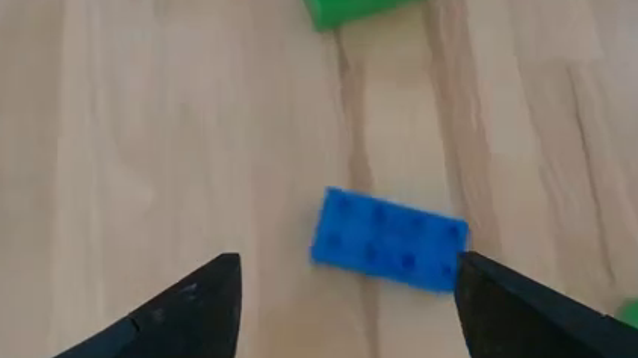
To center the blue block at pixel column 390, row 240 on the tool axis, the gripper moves 2.7 cm to the right and 3.4 cm down.
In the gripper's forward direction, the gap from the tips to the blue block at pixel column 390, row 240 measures 9.5 cm.
